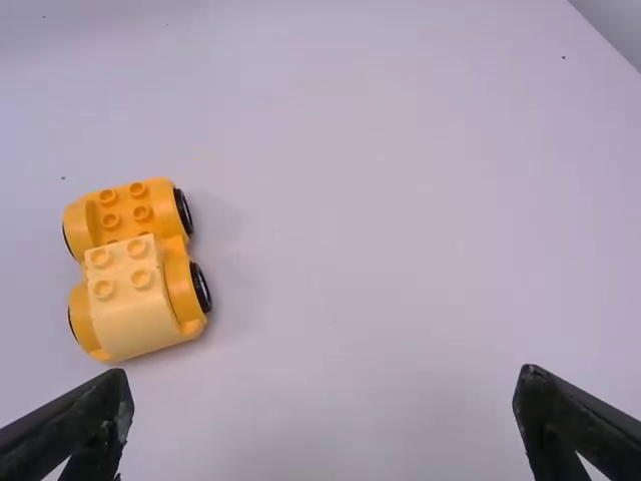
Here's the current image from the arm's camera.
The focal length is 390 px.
find the forward offset of the paler sloped block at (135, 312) from the fingertips along the gripper's axis
=> The gripper's remaining advance to be level with the paler sloped block is 0.070 m.
Which way is the paler sloped block from the gripper, left or right?
=> In this image, the paler sloped block sits on the gripper's left.
